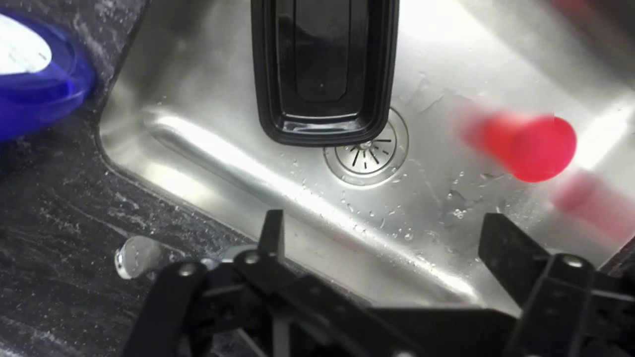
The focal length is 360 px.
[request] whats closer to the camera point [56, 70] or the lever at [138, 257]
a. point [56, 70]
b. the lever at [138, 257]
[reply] a
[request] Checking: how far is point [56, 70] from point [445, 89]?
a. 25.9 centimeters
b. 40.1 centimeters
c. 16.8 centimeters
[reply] b
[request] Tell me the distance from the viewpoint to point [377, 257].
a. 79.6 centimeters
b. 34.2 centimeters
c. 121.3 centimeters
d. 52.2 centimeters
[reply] d
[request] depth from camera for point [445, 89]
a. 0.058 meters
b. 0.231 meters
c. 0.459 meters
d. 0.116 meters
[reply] c
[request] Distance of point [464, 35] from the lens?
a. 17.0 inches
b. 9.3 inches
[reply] a
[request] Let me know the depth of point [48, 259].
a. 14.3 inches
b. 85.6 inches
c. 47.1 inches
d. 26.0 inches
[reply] a
